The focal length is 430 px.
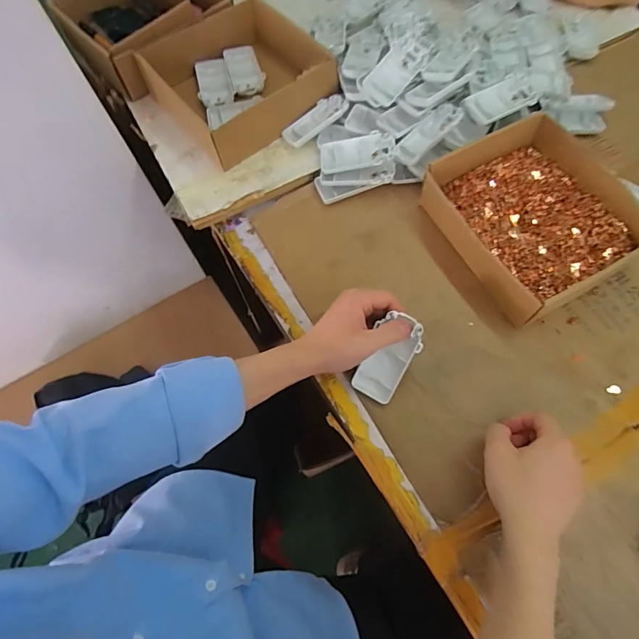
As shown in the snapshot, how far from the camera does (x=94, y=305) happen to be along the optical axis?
2.755 ft

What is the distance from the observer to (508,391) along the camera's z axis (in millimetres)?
463

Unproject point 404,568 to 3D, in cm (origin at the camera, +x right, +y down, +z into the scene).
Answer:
(11.3, 33.0, 57.7)

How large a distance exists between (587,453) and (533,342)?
0.408 feet

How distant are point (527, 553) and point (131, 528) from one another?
0.44 metres

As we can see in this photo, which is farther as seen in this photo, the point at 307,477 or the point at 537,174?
the point at 307,477

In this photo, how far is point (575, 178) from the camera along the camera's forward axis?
517 mm

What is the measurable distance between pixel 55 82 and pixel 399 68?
1.395 feet

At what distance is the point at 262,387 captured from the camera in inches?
17.44

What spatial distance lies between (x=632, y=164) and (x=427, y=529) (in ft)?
1.78

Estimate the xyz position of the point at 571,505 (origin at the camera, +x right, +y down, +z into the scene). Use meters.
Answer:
(0.208, 0.153, 0.352)

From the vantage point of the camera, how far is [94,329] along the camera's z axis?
889mm

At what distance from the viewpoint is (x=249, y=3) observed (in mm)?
609

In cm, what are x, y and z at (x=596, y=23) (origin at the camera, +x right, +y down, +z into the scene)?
(43.9, -47.0, 66.5)

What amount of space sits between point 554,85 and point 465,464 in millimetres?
525

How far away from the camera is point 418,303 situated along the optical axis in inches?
20.01

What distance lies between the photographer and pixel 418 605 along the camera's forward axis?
1.745 feet

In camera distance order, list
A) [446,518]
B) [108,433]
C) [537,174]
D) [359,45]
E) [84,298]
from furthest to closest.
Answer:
[84,298]
[359,45]
[537,174]
[446,518]
[108,433]

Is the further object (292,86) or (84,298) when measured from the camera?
(84,298)

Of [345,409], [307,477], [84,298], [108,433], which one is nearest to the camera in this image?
[108,433]

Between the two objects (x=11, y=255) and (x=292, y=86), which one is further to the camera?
(x=11, y=255)

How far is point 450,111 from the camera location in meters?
0.54

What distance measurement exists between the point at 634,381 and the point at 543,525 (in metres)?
0.21
